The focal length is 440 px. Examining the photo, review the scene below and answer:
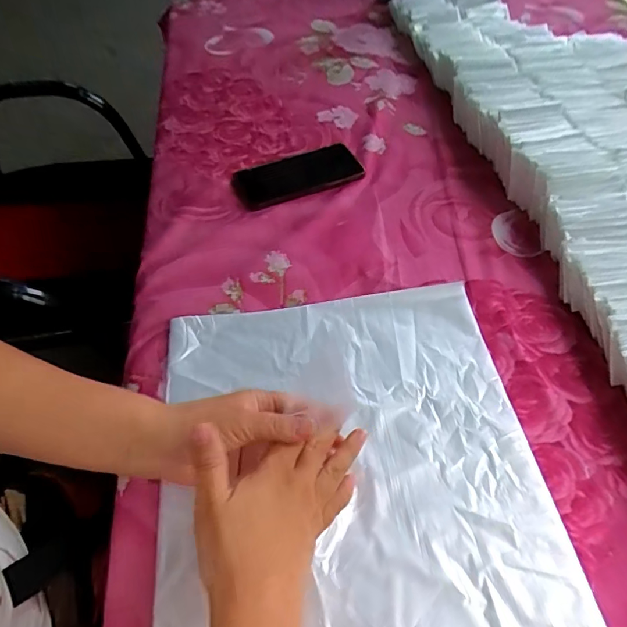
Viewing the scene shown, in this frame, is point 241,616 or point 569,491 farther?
point 569,491

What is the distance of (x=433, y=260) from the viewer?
19.78 inches

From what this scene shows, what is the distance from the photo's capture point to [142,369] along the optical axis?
429 mm

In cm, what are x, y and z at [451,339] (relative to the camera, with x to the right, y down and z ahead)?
(13.7, 2.6, 44.2)

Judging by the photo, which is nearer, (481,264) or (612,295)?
(612,295)

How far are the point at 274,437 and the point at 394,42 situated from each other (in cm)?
74.3

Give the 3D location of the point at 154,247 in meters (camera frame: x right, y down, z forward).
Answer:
(-0.188, -0.078, 0.525)

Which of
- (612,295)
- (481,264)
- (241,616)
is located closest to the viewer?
(241,616)

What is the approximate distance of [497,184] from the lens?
1.903 ft

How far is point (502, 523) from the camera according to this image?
1.129 ft

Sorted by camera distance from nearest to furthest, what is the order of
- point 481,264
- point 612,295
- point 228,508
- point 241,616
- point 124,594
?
1. point 241,616
2. point 228,508
3. point 124,594
4. point 612,295
5. point 481,264

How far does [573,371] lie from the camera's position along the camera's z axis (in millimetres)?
419

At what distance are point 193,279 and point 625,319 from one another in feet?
1.414

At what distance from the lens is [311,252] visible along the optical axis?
20.33 inches

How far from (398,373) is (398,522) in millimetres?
131

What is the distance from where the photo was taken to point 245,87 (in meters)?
0.683

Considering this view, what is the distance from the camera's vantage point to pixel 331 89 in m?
0.683

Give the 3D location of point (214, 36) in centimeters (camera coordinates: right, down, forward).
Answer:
(-15.9, -44.6, 71.4)

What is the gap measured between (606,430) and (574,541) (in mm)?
104

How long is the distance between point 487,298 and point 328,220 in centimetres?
20.7

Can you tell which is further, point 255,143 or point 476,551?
point 255,143

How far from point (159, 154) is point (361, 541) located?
0.550 m

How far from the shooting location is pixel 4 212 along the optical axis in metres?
0.857
